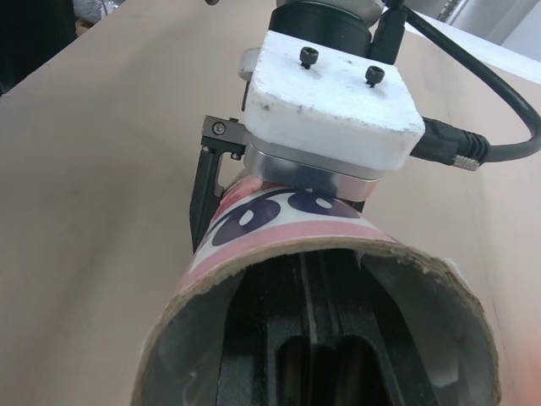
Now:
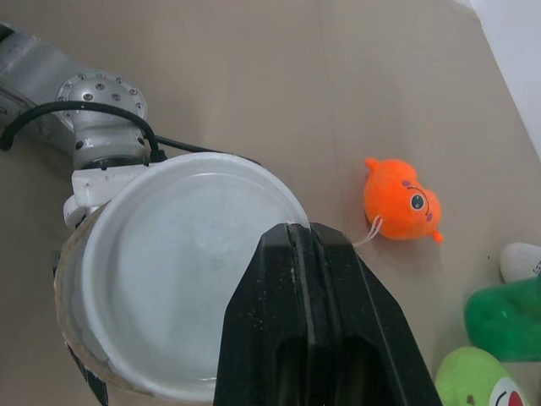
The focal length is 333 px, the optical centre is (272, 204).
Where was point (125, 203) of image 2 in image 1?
moved
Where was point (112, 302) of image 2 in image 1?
moved
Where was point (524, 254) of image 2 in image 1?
out of view
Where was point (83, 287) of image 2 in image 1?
moved
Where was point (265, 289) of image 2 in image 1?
on the gripper
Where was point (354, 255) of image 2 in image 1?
on the gripper
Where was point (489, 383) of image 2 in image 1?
out of view
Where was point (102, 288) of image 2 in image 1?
moved
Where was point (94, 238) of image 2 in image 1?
moved
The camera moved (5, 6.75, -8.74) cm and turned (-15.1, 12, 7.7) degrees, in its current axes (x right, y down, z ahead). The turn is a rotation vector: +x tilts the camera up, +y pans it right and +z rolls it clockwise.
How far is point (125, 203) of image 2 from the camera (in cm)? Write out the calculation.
Match in image 1: it moved, so can't triangulate
Depth ≈ 9.5 cm
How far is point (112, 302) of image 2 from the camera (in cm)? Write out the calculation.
Match in image 1: it moved, so can't triangulate
Depth ≈ 9.0 cm
